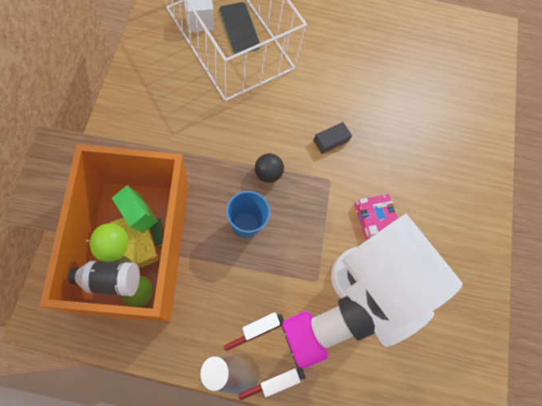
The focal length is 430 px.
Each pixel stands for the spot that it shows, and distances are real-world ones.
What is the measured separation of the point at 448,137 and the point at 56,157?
927 mm

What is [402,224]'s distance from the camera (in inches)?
20.17

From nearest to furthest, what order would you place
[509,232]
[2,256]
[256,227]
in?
[256,227] → [509,232] → [2,256]

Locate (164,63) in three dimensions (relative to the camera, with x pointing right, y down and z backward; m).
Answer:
(-0.265, -0.350, -1.068)

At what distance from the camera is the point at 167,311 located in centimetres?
80.9

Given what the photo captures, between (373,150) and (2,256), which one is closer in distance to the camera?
(373,150)

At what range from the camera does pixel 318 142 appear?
1014 millimetres

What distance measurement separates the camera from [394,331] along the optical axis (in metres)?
0.660

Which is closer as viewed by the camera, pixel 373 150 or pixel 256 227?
pixel 256 227

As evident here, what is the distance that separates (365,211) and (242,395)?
0.463 metres

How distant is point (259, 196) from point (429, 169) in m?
0.440

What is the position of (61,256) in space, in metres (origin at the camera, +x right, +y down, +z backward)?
(-0.370, 0.095, -0.743)

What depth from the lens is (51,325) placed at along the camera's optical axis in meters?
0.846

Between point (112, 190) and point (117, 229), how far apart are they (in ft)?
0.720

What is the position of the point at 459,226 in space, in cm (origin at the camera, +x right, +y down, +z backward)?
(42.5, 5.4, -101.2)

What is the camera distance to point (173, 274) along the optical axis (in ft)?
2.800

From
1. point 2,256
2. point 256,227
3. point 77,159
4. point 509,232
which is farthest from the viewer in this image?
point 2,256

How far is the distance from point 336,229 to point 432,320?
27.2 centimetres

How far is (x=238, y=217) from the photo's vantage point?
0.956 meters

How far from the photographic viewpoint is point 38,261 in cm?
88.3

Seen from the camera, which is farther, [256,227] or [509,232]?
[509,232]

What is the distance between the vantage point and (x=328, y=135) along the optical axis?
39.86 inches

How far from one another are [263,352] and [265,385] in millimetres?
153
